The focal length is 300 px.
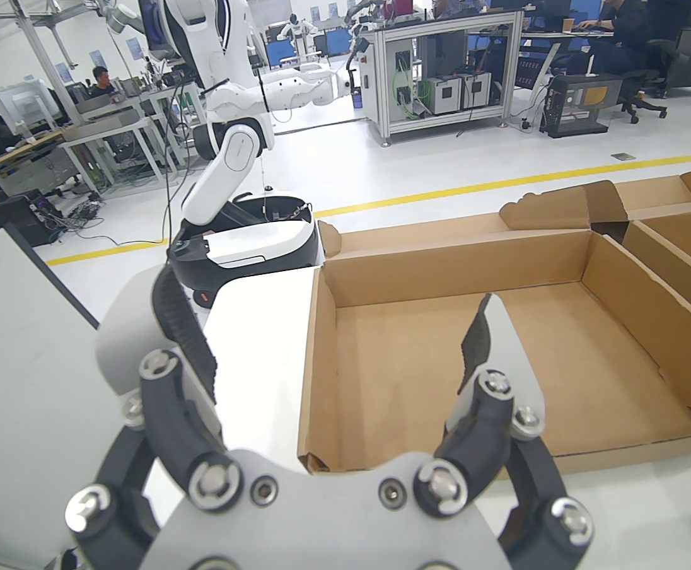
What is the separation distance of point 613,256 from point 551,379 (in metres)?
0.151

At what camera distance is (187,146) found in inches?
126.91

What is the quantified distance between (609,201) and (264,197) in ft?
4.821

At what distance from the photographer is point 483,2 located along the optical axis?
8.341 ft

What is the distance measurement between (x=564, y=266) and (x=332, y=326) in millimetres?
278

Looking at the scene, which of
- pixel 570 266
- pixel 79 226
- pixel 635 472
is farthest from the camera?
pixel 79 226

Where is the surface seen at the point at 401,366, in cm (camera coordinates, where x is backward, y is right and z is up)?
(-31.0, 5.7, -8.3)

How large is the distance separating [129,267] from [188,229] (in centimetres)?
87.5

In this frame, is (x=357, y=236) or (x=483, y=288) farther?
(x=357, y=236)

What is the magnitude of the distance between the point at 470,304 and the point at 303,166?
2.668 meters

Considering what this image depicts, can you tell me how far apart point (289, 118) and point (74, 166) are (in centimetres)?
257.8

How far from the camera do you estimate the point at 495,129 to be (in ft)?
8.979

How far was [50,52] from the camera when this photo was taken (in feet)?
9.503

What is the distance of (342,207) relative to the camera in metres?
2.094

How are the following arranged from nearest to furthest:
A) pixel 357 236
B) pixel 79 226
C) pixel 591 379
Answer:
pixel 591 379, pixel 357 236, pixel 79 226

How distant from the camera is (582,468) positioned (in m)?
0.214

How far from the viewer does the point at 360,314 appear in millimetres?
372

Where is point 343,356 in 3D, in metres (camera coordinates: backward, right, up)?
(-0.327, -0.002, -0.077)

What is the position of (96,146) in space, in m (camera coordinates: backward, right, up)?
(-2.908, -2.647, 1.473)

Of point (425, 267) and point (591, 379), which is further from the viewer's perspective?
point (425, 267)

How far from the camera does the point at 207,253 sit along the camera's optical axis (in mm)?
1260

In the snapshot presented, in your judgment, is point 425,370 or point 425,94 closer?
point 425,370

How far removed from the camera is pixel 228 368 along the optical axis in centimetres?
34.0
